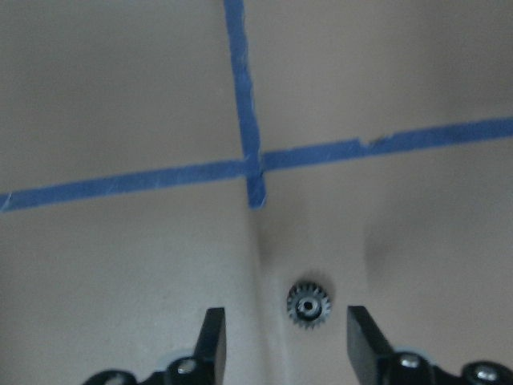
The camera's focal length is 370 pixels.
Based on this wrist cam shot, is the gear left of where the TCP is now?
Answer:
nope
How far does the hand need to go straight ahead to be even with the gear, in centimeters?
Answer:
~3.3 cm
